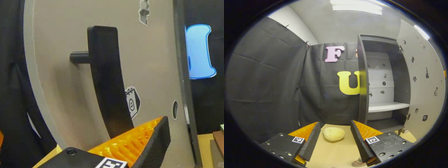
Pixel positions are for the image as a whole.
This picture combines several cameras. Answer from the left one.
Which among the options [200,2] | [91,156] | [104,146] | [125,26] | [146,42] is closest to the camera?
[91,156]

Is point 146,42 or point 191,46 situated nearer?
point 146,42

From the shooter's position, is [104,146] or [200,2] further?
[200,2]

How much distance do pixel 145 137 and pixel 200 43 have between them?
2.498 ft

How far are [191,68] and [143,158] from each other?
0.77m

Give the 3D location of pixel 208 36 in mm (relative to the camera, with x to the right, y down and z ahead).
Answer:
(443, -251, 724)

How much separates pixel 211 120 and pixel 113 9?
0.85 meters

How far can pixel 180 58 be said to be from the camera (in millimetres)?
387

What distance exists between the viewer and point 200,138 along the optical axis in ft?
2.48

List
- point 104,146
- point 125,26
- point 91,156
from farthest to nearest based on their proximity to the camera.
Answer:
point 125,26
point 104,146
point 91,156

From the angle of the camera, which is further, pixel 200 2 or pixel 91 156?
pixel 200 2

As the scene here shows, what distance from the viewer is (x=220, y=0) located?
66.6cm

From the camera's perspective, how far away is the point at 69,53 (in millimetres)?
157

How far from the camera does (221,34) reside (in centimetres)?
70.0

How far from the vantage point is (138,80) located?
9.81 inches

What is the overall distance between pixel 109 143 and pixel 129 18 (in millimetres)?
179

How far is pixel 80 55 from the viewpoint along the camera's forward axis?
6.10 inches

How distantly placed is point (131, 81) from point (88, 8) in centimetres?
11.7

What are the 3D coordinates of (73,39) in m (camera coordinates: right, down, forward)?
(-0.037, -0.041, 0.159)

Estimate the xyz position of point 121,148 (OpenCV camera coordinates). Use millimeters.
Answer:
(1, 48, 115)

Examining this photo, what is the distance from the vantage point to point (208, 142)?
2.288 feet

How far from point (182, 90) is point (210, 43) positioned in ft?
1.60

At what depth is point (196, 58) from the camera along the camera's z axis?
2.476 feet
